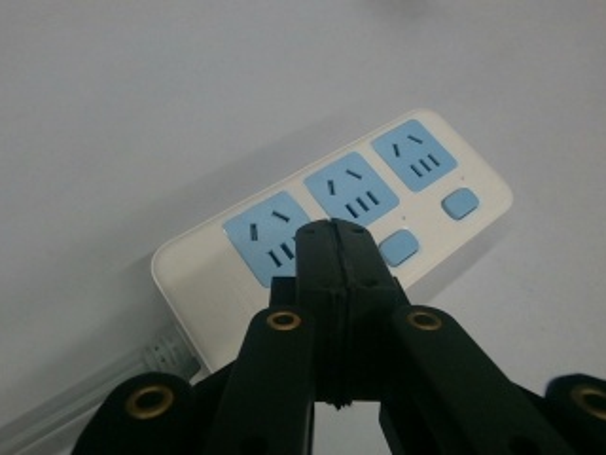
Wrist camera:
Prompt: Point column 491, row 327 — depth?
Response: I'd say 20.6 cm.

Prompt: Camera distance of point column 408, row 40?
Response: 28.9 cm from the camera.

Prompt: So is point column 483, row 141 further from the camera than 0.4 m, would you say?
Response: No.

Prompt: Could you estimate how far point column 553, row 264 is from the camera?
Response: About 22.8 cm from the camera.

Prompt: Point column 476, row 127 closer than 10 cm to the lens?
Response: No.

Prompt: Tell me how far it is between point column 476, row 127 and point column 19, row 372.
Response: Looks like 27.5 cm.

